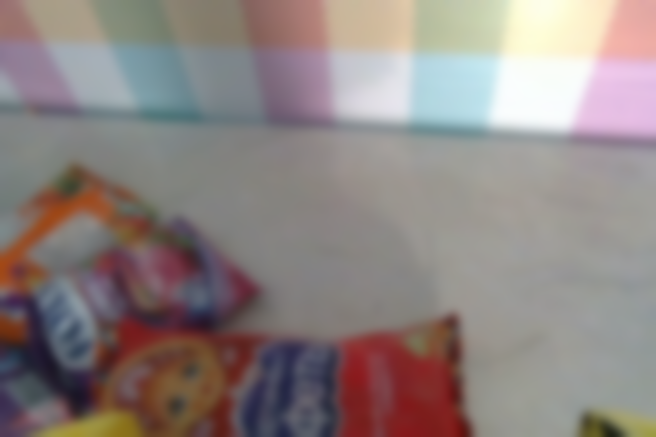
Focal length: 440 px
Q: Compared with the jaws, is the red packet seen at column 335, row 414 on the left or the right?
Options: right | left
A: left
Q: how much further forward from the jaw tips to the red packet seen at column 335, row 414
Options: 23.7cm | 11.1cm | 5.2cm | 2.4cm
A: 11.1cm
